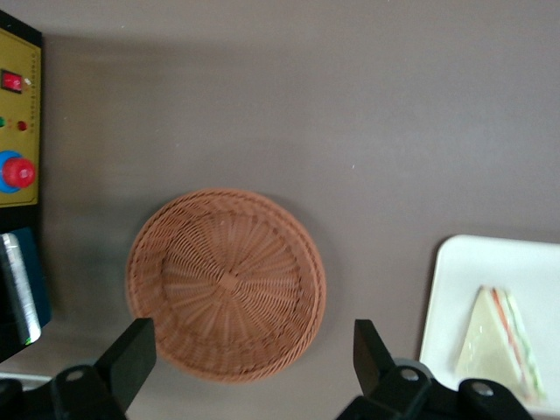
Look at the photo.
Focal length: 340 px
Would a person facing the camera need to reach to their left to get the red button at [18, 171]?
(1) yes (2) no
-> 2
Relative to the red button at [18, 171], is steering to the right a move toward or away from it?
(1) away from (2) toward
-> 1
